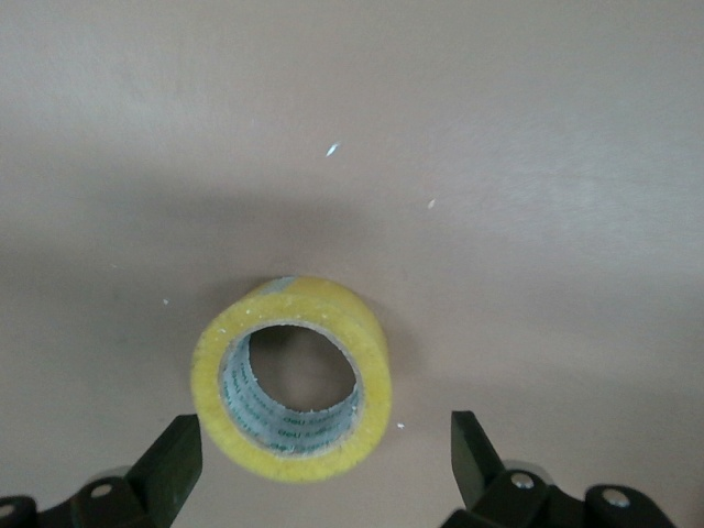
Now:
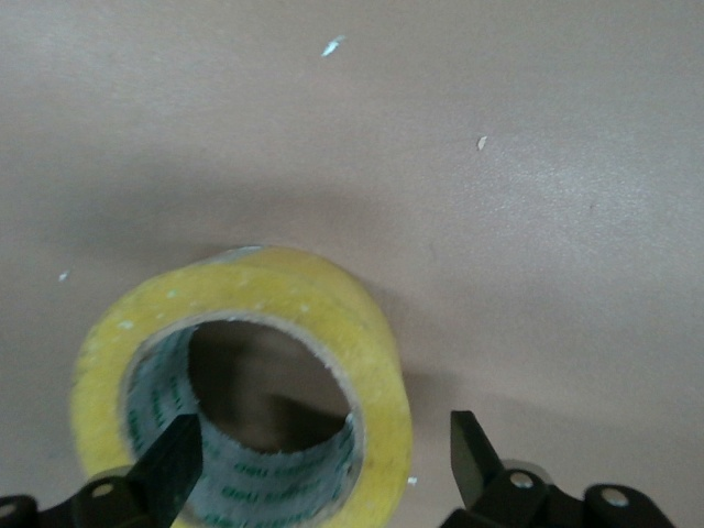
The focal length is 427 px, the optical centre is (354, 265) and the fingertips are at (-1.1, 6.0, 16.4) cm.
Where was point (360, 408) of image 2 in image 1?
[360, 373]
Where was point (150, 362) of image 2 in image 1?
[232, 352]
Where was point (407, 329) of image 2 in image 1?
[390, 324]
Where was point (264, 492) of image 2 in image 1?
[304, 432]
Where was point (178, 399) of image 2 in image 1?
[245, 377]
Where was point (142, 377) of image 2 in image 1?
[229, 361]
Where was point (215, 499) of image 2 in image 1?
[274, 436]
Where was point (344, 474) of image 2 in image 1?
[353, 415]
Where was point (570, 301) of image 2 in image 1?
[496, 303]
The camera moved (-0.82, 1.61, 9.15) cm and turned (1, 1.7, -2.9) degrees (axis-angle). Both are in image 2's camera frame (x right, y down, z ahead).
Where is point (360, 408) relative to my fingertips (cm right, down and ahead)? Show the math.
In image 1: (360, 373)
Lens distortion: small
Corrected for the turn = (360, 373) rotated by (-1, -1.7, 2.9) degrees = (342, 381)
Parallax in y = 381 - 408 = -27 px
Pixels from centre = 381 - 265 = 116 px
Depth = (focal length * move down - pixels from centre * move ahead) / parallax = (427 * 1.61 - 116 * 9.15) / (-27) = (687.47 - 1061.4) / (-27) = -373.93 / (-27) = 13.8 cm
Right of the camera = (x - centre x) * depth / focal length = (360 - 354) * 13.8 / 427 = 0.2 cm
Down from the camera = (y - centre y) * depth / focal length = (408 - 265) * 13.8 / 427 = 4.6 cm
From the fingertips = (right, down, depth) - fingertips = (0.2, 4.6, 13.8) - (-1.1, 6.0, 16.4) = (1.3, -1.4, -2.6) cm
Is that point where the fingertips would close? maybe
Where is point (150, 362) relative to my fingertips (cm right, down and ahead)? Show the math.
In image 1: (232, 352)
Lens distortion: small
Corrected for the turn = (232, 352) rotated by (-1, -1.7, 2.9) degrees = (213, 354)
Parallax in x = 213 - 150 = 63 px
Pixels from centre = 213 - 354 = -141 px
Depth = (focal length * move right - pixels from centre * move ahead) / parallax = (427 * (-0.82) - (-141) * 9.15) / 63 = (-350.14 - (-1290.15)) / 63 = 940.01 / 63 = 14.9 cm
Right of the camera = (x - centre x) * depth / focal length = (150 - 354) * 14.9 / 427 = -7.1 cm
Down from the camera = (y - centre y) * depth / focal length = (362 - 265) * 14.9 / 427 = 3.4 cm
From the fingertips = (right, down, depth) - fingertips = (-7.1, 3.4, 14.9) - (-1.1, 6.0, 16.4) = (-6.0, -2.6, -1.5) cm
Is that point where the fingertips would close? no
